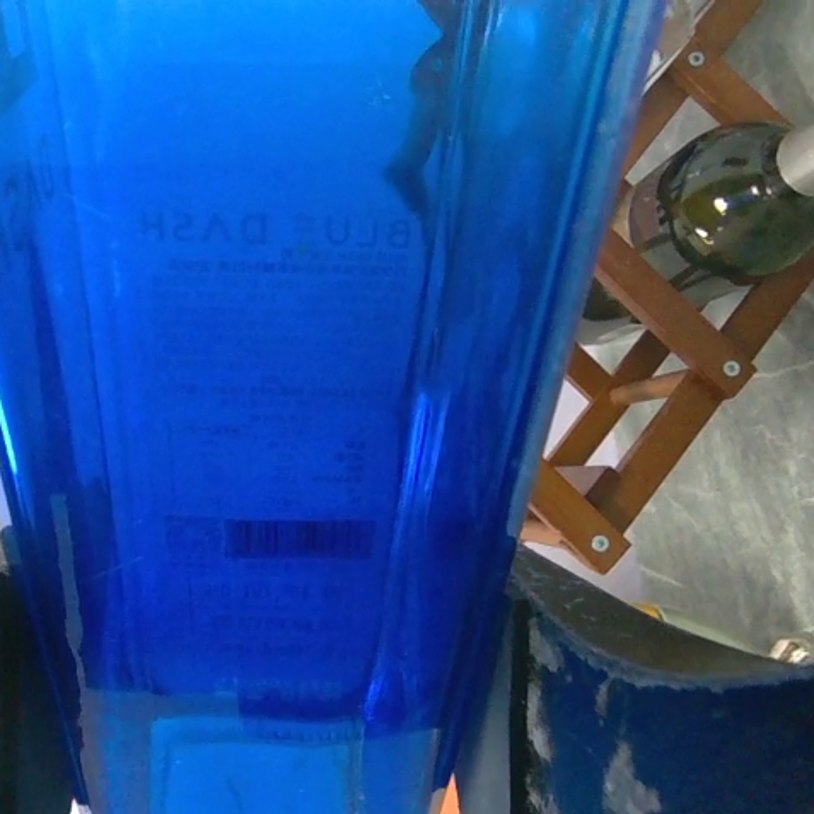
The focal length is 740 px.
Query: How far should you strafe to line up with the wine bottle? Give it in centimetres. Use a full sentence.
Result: The lateral move that lines the hand up with the wine bottle is 18.8 cm to the right.
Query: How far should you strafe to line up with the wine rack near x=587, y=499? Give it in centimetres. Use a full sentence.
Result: The lateral move that lines the hand up with the wine rack is 13.5 cm to the right.
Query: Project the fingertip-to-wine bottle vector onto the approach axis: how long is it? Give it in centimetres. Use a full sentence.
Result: The approach-axis offset between the TCP and the wine bottle is 19.4 cm.
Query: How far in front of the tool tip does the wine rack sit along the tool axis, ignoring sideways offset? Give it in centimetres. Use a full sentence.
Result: Looking down the gripper's axis, the fingertips are behind the wine rack by 10.5 cm.
